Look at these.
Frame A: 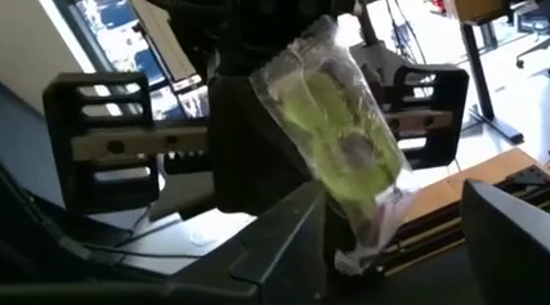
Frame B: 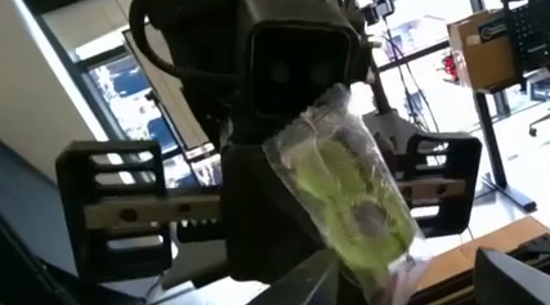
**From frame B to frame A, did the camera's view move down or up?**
Down.

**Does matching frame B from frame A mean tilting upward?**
Yes.

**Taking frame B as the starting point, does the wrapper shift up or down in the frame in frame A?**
Up.

